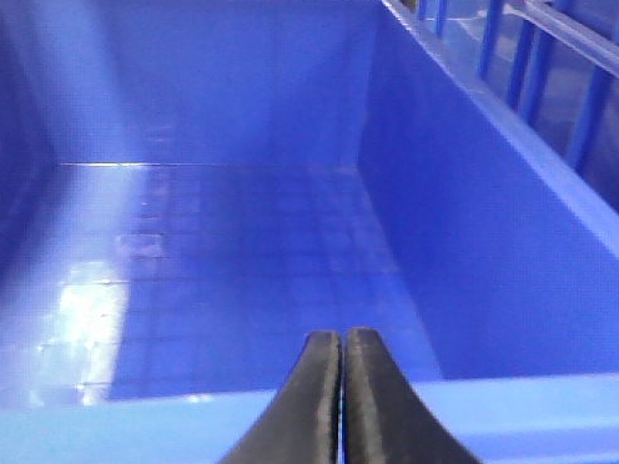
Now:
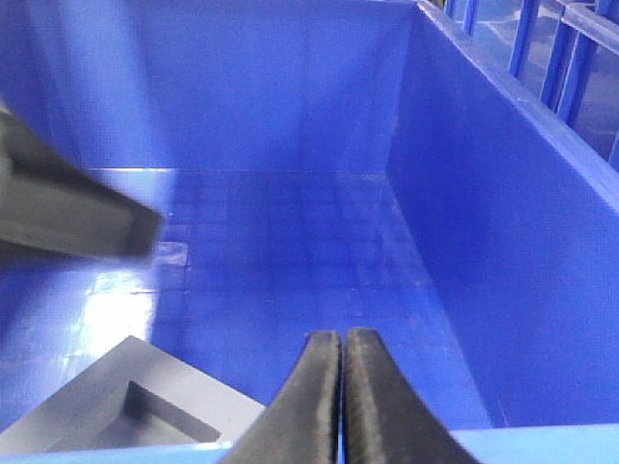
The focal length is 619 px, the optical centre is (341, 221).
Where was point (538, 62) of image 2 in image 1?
[506, 57]
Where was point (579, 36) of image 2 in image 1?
[540, 32]
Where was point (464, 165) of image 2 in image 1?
[427, 155]
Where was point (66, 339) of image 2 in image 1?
[40, 329]
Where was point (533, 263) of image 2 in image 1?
[488, 246]
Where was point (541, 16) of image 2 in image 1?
[506, 13]
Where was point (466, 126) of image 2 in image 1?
[428, 118]
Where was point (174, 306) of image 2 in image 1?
[147, 295]
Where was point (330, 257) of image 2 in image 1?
[300, 247]
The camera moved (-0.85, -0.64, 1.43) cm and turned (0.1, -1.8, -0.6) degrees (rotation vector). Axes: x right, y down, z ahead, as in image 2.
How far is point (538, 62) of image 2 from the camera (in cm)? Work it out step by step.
Match in image 1: (506, 57)
Lens distortion: small
Without the rotation = (506, 57) rotated by (-0.1, 1.8, 0.6) degrees = (529, 59)
Shift in x = 529 - 538 = -9 px, too small to triangulate
Depth by eye ~ 71.4 cm
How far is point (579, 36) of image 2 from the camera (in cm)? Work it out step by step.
Match in image 1: (540, 32)
Lens distortion: small
Without the rotation = (540, 32) rotated by (-0.1, 1.8, 0.6) degrees = (564, 33)
Shift in x = 564 - 579 = -15 px
Pixels from centre = 564 - 341 = 223 px
Depth = (focal length * move right - pixels from centre * move ahead) / shift = (619 * (-0.85) - 223 * 1.43) / (-15) = (-526.15 - 318.89) / (-15) = -845.04 / (-15) = 56.3 cm
